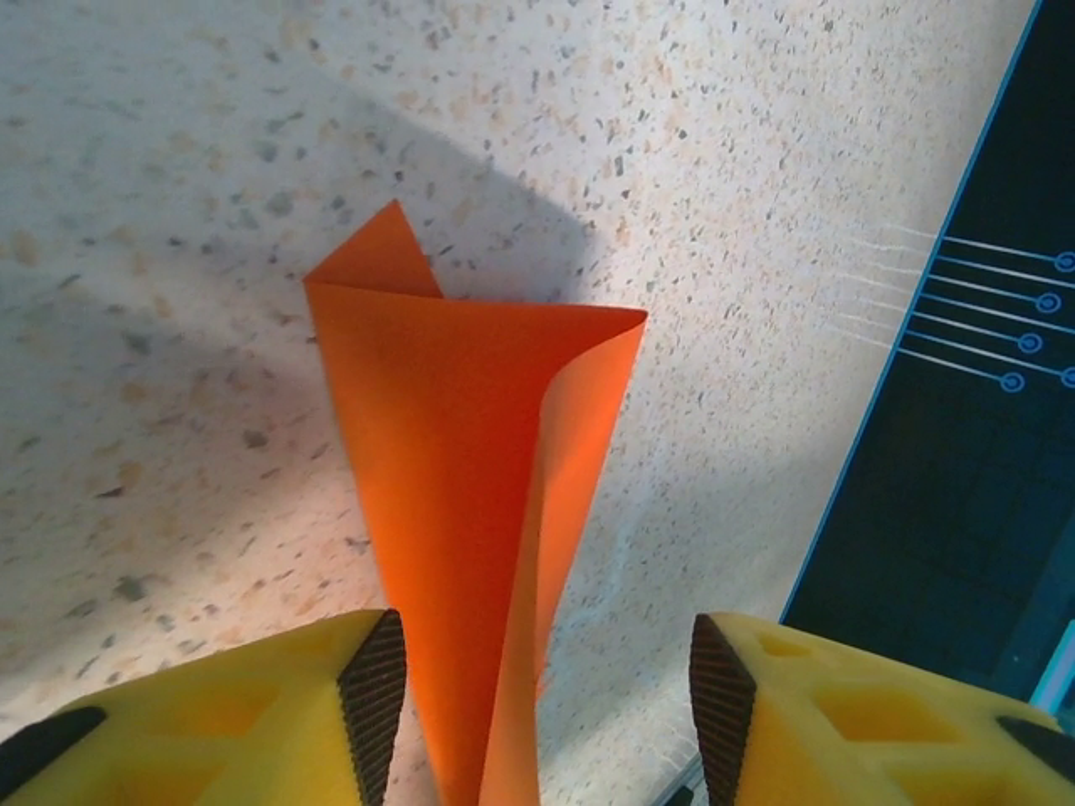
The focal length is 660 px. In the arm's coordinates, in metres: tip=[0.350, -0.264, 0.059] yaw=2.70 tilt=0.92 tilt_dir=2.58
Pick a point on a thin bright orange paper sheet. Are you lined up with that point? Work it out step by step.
Thin bright orange paper sheet: at (479, 407)
Where the gripper would land if lowered straight down: (376, 530)
Error right in the picture ≈ 0.016 m
Error up in the picture ≈ 0.023 m
Picture right, in the arm's axes = (cos(yaw), sin(yaw)) = (cos(2.70), sin(2.70)) = (-0.904, 0.427)
Picture up, in the arm's axes = (-sin(yaw), cos(yaw)) = (-0.427, -0.904)
Move = error right × picture right + error up × picture up = 0.016 × (-0.904, 0.427) + 0.023 × (-0.427, -0.904) = (-0.024, -0.014) m
Goal = tip + move = (0.350, -0.264) + (-0.024, -0.014) = (0.326, -0.278) m
Length of the move = √((-0.024)² + (-0.014)²) = 0.028 m
Lined up (within 0.02 m)? 0.028 ≥ 0.02, so no
